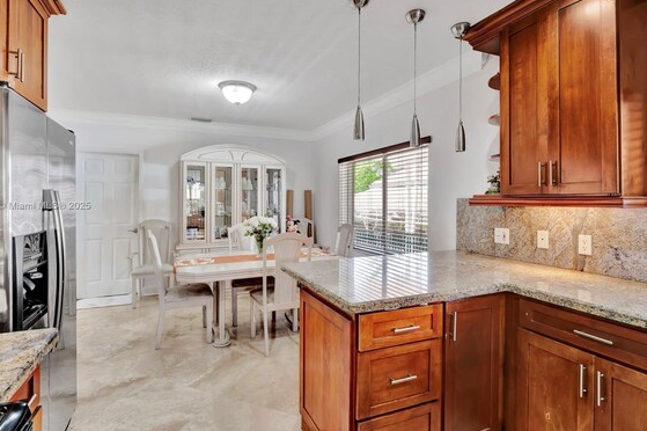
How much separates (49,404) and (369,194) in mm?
3613

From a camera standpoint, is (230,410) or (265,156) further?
(265,156)

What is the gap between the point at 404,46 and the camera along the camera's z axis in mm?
2684

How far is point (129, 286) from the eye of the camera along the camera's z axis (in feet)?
15.8

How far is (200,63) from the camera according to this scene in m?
2.92

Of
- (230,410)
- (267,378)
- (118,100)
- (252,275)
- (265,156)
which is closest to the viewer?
(230,410)

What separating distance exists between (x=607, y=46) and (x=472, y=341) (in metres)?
1.46

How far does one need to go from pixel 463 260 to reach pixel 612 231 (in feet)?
2.58

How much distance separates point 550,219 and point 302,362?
1662 millimetres

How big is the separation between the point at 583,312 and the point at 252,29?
245cm

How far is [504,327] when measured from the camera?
1805 millimetres

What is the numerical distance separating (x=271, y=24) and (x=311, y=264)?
1617mm

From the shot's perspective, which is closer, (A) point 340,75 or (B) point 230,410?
(B) point 230,410

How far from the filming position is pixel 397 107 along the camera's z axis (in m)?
3.88

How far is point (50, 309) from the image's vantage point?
1.59m

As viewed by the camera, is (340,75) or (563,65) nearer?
(563,65)

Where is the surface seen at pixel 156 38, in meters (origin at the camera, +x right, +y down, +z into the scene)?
(-1.22, -1.29, 2.49)

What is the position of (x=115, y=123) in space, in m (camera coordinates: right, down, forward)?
(-2.82, -1.25, 4.62)

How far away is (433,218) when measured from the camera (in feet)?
11.2

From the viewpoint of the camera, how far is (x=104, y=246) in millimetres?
4688

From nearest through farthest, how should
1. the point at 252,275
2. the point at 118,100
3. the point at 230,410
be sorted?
1. the point at 230,410
2. the point at 252,275
3. the point at 118,100

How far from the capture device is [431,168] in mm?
3429

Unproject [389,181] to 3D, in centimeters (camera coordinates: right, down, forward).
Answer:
(77, -41, 413)
